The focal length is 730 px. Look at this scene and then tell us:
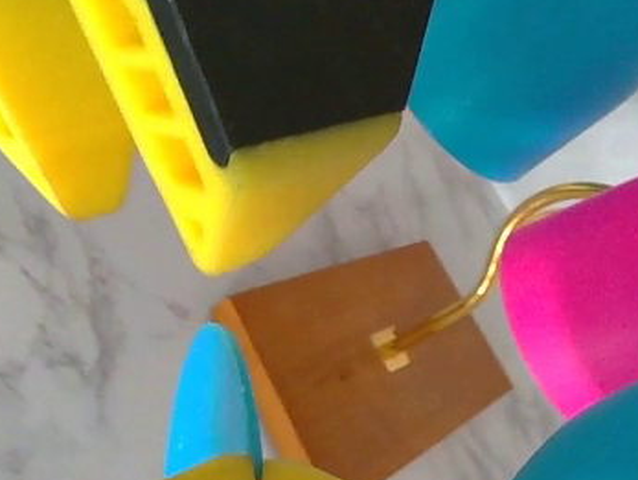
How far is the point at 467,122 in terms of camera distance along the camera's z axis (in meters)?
0.255

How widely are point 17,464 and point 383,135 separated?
235 millimetres

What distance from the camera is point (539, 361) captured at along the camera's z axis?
24.2cm

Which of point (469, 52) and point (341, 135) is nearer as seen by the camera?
point (341, 135)

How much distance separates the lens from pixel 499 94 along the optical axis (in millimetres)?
248

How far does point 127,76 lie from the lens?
0.101m

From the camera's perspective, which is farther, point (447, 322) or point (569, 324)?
point (447, 322)

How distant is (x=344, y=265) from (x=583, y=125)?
8.54 inches

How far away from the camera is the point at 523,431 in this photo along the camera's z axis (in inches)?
21.11

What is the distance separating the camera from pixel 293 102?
99 millimetres

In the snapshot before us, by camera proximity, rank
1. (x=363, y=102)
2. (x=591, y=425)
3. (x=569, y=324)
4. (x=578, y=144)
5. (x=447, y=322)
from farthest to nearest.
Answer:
(x=578, y=144), (x=447, y=322), (x=569, y=324), (x=591, y=425), (x=363, y=102)

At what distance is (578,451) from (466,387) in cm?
34.4

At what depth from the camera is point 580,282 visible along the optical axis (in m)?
0.235

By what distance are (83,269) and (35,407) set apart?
0.247 ft

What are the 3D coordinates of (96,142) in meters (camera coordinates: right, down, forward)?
(-0.050, -0.022, 0.158)

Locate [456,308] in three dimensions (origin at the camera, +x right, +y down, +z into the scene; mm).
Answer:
(84, 41, 455)

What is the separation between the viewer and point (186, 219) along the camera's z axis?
11.7cm
